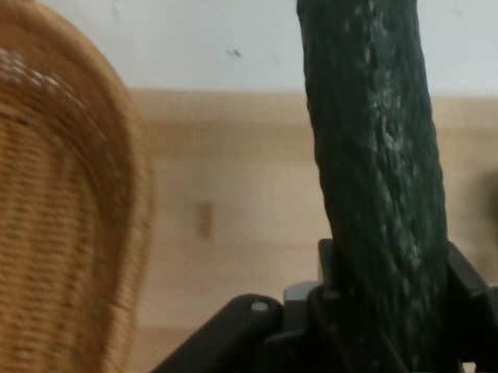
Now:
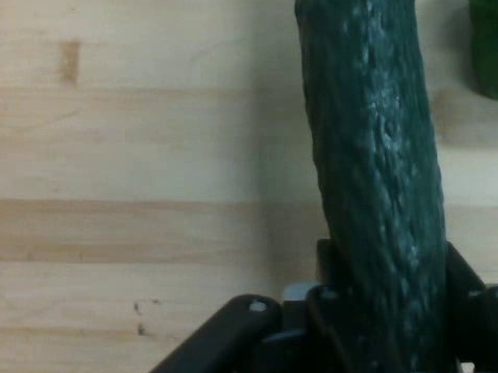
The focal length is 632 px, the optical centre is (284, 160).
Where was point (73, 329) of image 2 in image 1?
out of view
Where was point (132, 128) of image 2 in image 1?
[254, 274]
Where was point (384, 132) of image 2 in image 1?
moved
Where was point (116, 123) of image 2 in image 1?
[242, 269]
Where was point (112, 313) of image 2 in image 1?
out of view
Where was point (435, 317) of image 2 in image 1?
moved
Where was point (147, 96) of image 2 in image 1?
[264, 249]
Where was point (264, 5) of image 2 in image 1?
hidden
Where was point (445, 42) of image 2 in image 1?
[487, 214]
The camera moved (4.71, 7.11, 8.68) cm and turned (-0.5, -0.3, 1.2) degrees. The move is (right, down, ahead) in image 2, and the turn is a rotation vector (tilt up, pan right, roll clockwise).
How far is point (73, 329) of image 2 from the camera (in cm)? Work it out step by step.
In image 1: out of view, so can't triangulate
Depth by eye ≈ 23.1 cm
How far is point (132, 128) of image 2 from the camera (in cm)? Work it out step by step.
In image 1: (254, 274)
Lens distortion: small
Without the rotation = (254, 274) rotated by (0.5, 0.3, -1.2) degrees = (260, 269)
Parallax in y = 269 − 128 = 141 px
Pixels from centre = 269 − 160 = 109 px
Depth = (focal length × move down − pixels from centre × move ahead) / parallax = (632 × 7.11 − 109 × 8.68) / 141 = (4493.52 − 946.12) / 141 = 3547.4 / 141 = 25.2 cm
